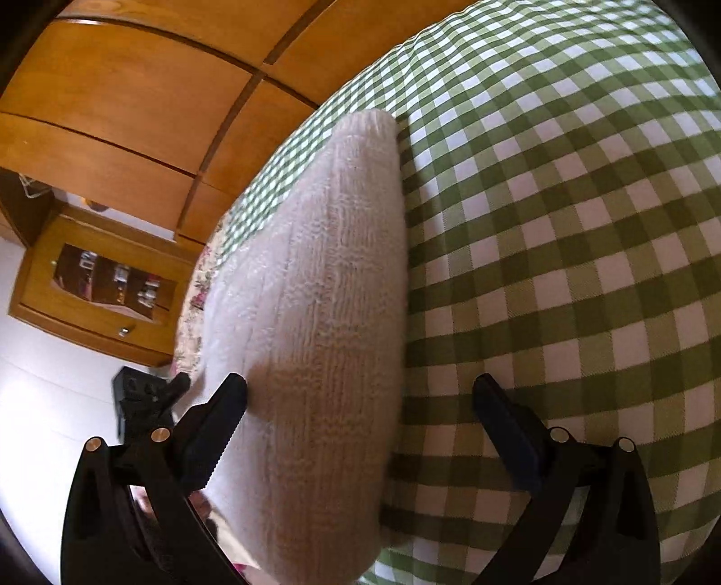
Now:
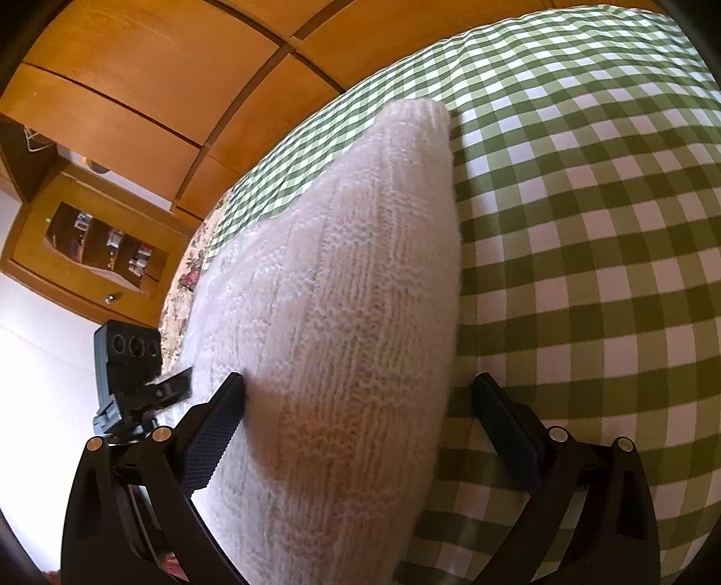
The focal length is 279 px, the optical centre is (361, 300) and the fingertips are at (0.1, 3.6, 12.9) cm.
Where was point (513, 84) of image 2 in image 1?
[452, 79]
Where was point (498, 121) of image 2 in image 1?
[439, 116]
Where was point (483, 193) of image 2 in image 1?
[427, 184]
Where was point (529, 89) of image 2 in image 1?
[465, 81]
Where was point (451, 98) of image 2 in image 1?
[403, 102]
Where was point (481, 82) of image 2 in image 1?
[427, 82]
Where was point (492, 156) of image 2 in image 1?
[433, 148]
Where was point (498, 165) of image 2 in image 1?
[438, 155]
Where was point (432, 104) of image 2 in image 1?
[377, 113]
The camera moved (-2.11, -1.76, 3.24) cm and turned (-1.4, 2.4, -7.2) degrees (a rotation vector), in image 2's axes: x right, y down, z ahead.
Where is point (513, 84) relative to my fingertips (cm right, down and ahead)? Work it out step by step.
Same point in image 1: (452, 79)
Lens distortion: too large to triangulate
Depth ≈ 13.8 cm
Right of the camera ≈ 11.5 cm
Down from the camera ≈ -16.3 cm
From the fingertips = (right, down, depth) − fingertips = (11.5, -16.3, 13.8) − (0.1, 3.6, 12.9) = (11.4, -19.9, 0.9) cm
Would the fingertips close on that exact spot? no
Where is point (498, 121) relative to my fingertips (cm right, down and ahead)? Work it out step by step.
Same point in image 1: (439, 116)
Lens distortion: too large to triangulate
Depth ≈ 13.8 cm
Right of the camera ≈ 9.0 cm
Down from the camera ≈ -11.7 cm
From the fingertips = (right, down, depth) − fingertips = (9.0, -11.7, 13.8) − (0.1, 3.6, 12.9) = (8.9, -15.3, 0.9) cm
Would the fingertips close on that exact spot? no
